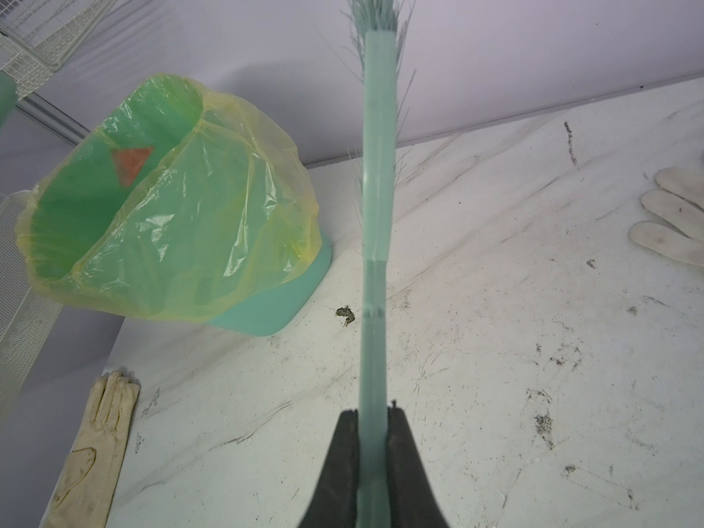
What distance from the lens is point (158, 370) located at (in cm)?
54.7

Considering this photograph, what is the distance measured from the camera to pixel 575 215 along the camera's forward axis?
0.338m

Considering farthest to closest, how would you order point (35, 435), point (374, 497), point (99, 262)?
point (35, 435) → point (99, 262) → point (374, 497)

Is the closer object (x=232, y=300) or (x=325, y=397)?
(x=232, y=300)

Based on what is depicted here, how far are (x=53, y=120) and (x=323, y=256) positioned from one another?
0.598 meters

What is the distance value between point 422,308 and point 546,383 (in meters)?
0.149

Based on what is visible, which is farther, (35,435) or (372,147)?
(35,435)

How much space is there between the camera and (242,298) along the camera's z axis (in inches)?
13.57

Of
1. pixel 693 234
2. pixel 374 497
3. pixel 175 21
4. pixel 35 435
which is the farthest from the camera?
pixel 35 435

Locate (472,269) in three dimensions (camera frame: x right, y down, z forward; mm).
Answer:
(154, 6, 369)

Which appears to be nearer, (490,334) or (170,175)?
(170,175)

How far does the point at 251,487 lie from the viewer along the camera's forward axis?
0.390m

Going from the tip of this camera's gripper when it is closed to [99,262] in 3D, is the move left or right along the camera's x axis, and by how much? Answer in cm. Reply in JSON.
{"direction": "left", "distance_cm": 19.5}

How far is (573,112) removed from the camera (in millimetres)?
385

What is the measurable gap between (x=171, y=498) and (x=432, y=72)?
26.25 inches

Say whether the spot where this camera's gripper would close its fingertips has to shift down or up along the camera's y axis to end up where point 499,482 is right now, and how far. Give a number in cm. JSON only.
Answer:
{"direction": "down", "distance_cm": 14.7}

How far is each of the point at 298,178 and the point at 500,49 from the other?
31.0 cm

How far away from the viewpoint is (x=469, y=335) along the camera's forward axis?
34.2 centimetres

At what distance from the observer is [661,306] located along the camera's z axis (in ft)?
0.897

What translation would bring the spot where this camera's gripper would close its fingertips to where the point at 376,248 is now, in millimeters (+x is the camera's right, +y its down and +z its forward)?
(4, -53, 8)

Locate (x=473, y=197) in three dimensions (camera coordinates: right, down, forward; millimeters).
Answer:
(171, -88, 406)

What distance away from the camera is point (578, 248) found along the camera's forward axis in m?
0.324

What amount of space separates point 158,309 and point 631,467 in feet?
1.427

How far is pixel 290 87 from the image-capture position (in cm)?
47.1

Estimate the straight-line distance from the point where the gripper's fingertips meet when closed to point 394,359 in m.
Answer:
0.286

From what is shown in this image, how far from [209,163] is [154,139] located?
0.202 meters

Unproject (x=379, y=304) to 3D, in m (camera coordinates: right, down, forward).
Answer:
(0.010, 0.013, 0.101)
